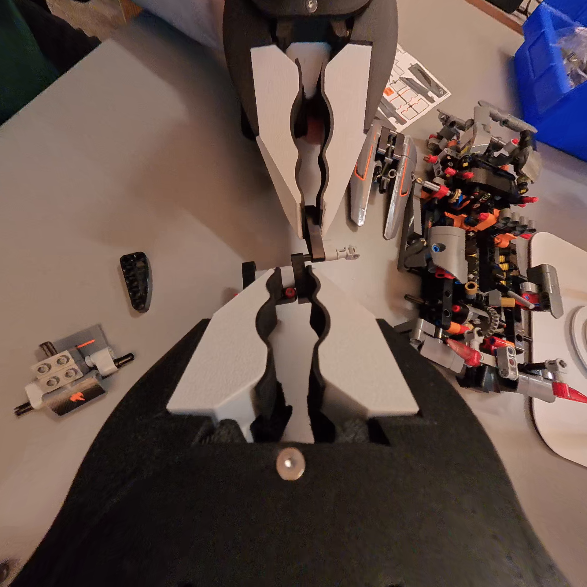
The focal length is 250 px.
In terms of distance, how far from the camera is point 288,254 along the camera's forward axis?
0.654 ft

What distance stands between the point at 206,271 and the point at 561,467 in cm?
31.9

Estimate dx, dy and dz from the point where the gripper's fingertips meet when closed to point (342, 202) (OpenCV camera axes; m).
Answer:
(0.045, -0.069, 0.076)

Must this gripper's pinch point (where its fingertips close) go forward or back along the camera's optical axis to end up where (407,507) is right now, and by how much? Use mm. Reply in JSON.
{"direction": "back", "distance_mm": 109}

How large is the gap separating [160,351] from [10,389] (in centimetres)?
7.5

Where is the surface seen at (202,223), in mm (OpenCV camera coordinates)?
(-70, -54, 190)

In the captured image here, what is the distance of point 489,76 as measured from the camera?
0.359 meters

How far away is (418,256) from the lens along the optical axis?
19.7cm

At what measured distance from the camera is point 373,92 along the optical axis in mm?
137

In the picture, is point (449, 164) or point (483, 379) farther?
point (449, 164)

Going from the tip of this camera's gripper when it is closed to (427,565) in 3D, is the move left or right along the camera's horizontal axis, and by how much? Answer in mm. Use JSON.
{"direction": "right", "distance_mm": 20}

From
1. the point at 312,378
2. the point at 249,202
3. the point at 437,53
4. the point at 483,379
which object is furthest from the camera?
the point at 437,53

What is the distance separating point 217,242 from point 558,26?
1.945 feet

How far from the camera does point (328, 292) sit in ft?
0.357

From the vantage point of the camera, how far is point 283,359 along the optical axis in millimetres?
173

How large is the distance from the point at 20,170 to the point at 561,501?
0.462 metres

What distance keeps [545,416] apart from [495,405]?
0.046 m

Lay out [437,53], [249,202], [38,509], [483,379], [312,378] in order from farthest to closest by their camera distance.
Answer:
1. [437,53]
2. [249,202]
3. [483,379]
4. [38,509]
5. [312,378]

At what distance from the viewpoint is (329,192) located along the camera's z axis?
0.152m

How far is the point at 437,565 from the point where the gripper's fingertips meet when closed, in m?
0.130

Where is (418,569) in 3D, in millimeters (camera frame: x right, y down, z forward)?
(19, 42, 38)

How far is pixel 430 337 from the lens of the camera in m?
0.169

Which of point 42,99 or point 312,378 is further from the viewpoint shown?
point 42,99

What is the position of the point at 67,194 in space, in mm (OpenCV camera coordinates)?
(-158, -69, 172)

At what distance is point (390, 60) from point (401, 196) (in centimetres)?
11.7

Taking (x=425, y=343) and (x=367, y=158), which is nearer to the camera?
(x=425, y=343)

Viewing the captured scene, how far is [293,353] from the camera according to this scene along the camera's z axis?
0.578 feet
